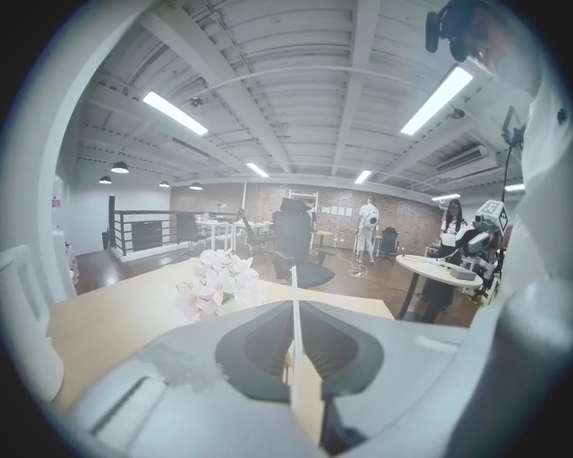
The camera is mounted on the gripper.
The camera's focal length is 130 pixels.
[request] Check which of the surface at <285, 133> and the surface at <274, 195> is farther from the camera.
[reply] surface at <274, 195>
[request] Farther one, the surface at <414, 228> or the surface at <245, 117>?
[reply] surface at <414, 228>
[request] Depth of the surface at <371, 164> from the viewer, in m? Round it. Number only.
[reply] 3.4
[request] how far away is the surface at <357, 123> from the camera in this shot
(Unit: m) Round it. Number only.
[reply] 1.9
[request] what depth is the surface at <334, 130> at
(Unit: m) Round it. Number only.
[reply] 2.3
